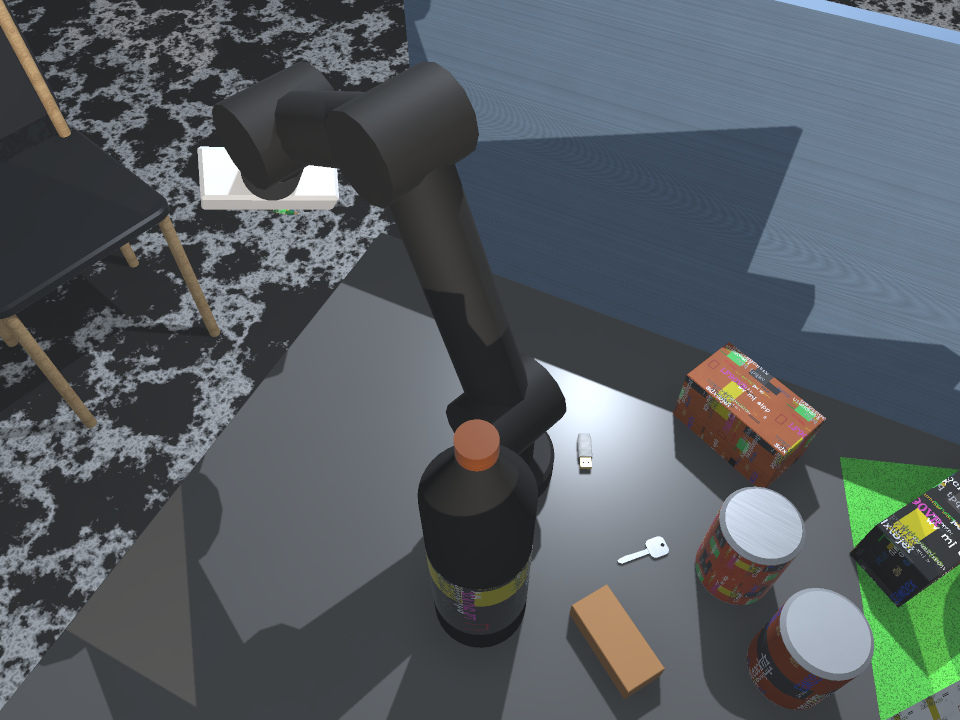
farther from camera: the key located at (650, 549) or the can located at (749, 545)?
the key
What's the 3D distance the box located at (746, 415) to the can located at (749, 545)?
approximately 6.2 inches
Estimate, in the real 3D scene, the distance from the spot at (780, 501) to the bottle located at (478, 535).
approximately 12.3 inches
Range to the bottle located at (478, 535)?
approximately 21.6 inches
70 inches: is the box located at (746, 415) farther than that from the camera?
no
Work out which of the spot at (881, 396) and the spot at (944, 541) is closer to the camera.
the spot at (944, 541)
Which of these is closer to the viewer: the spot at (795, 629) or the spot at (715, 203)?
the spot at (795, 629)
